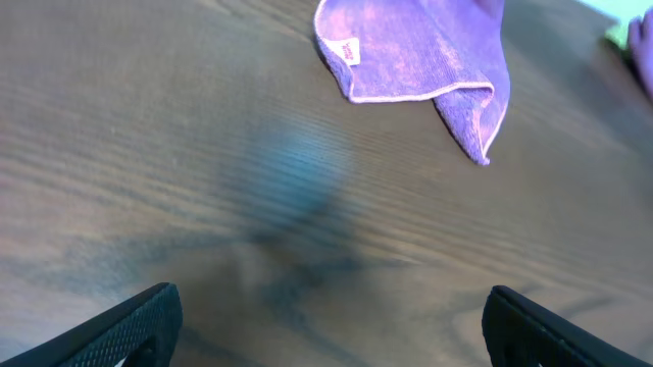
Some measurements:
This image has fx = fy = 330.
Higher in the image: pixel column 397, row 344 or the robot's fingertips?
The robot's fingertips
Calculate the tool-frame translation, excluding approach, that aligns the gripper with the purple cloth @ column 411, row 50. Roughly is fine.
Right by 3 inches, up by 2 inches
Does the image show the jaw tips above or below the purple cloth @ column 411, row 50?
Below
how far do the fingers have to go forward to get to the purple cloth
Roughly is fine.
Roughly 11 inches
